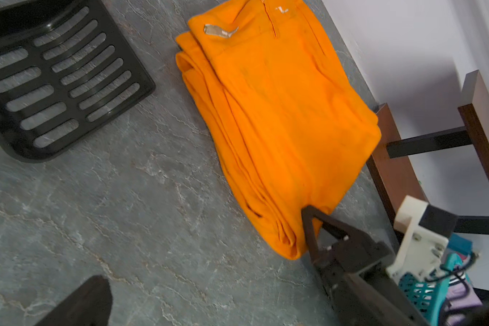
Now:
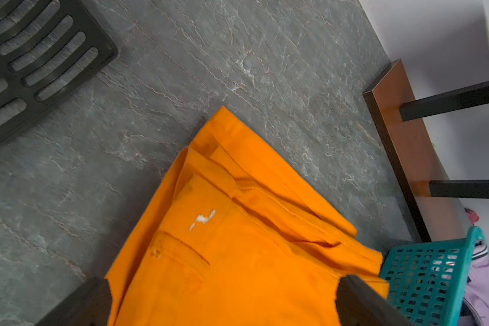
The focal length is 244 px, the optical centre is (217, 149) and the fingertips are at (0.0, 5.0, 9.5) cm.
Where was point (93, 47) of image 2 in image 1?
[136, 82]
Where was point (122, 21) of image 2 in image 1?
[155, 62]
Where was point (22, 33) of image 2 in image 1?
[81, 69]
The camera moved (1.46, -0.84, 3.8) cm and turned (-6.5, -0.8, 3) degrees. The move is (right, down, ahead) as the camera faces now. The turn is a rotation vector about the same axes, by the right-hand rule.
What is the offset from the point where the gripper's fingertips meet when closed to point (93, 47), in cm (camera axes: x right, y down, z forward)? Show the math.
In image 1: (136, 82)
Lens distortion: small
Corrected for the turn = (136, 82) rotated by (6.5, 0.8, -3) degrees = (133, 56)
Disparity in x = 133 − 93 = 40 px
Pixels from centre = 133 − 217 = -84 px
Depth = (focal length × move right − pixels from centre × move ahead) ÷ disparity = (244 × 1.46 − (-84) × 3.8) ÷ 40 = (356.24 − (-319.2)) ÷ 40 = 675.44 ÷ 40 = 16.9 cm
Right of the camera ≈ -8.6 cm
Down from the camera ≈ -6.7 cm
Offset = (right, down, depth) − fingertips = (-8.6, -6.7, 16.9) − (0.0, 5.0, 9.5) = (-8.6, -11.7, 7.4) cm
If I closed now, would that point be between the fingertips? no
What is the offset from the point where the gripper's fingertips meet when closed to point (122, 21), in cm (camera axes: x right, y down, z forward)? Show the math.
In image 1: (155, 62)
Lens distortion: small
Corrected for the turn = (155, 62) rotated by (6.5, 0.8, -3) degrees = (150, 33)
Disparity in x = 150 − 122 = 28 px
Pixels from centre = 150 − 217 = -67 px
Depth = (focal length × move right − pixels from centre × move ahead) ÷ disparity = (244 × 1.46 − (-67) × 3.8) ÷ 28 = (356.24 − (-254.6)) ÷ 28 = 610.84 ÷ 28 = 21.8 cm
Right of the camera ≈ -8.5 cm
Down from the camera ≈ -10.8 cm
Offset = (right, down, depth) − fingertips = (-8.5, -10.8, 21.8) − (0.0, 5.0, 9.5) = (-8.5, -15.8, 12.3) cm
If I closed now, would that point be between the fingertips? no
